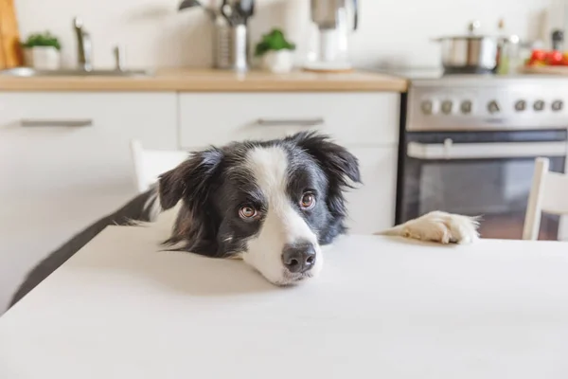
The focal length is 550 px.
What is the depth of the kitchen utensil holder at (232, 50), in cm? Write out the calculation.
Opposite edges: (238, 24), (239, 70)
True size ≈ 23.8 cm
Apparent size = √((239 − 238)² + (70 − 24)²) = 46 px
Depth = focal length × true size / apparent size = 550 × 23.8 / 46 = 284.6 cm
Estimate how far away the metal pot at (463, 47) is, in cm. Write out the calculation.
Opposite edges: (433, 39), (497, 39)
True size ≈ 29.5 cm
Apparent size = 497 − 433 = 64 px
Depth = focal length × true size / apparent size = 550 × 29.5 / 64 = 253.5 cm
